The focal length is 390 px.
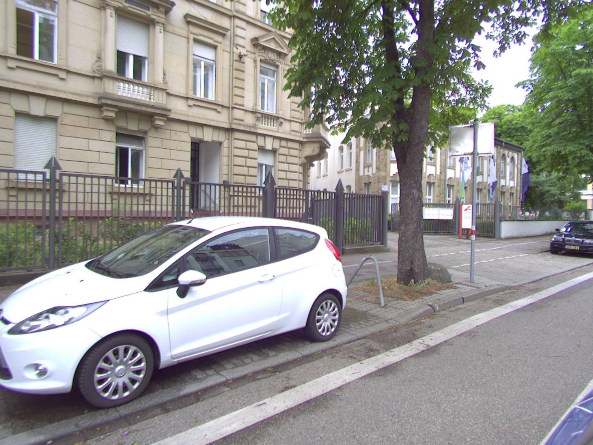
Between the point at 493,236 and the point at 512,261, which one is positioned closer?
the point at 512,261

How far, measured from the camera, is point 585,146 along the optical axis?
19.3 metres

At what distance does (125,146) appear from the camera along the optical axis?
13.7 m

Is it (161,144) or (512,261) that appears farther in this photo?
(161,144)

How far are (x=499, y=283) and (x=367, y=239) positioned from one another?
6304mm

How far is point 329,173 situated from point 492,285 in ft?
99.7

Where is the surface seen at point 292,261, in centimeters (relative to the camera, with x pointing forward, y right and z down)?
(444, -5, 42)

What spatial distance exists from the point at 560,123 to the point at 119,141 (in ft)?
70.1

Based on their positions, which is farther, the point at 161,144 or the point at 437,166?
the point at 437,166

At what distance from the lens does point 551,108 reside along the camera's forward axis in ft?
69.4

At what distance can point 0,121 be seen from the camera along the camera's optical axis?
35.9 ft

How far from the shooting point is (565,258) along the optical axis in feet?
48.8

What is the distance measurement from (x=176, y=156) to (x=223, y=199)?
2699 millimetres

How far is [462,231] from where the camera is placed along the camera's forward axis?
21.1m

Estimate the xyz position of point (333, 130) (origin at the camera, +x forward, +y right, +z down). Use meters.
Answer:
(11.61, 1.08, -2.61)

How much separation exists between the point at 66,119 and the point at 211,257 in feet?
33.2

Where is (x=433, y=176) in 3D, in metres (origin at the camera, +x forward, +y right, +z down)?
(28.75, 9.83, -3.18)

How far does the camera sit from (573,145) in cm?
1882

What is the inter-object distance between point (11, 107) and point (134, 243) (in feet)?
32.9

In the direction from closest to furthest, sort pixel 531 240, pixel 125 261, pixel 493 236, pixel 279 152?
pixel 125 261
pixel 279 152
pixel 531 240
pixel 493 236

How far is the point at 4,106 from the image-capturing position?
10980 millimetres

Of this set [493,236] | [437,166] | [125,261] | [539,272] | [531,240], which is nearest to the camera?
[125,261]

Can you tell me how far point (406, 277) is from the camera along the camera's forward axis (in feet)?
25.0
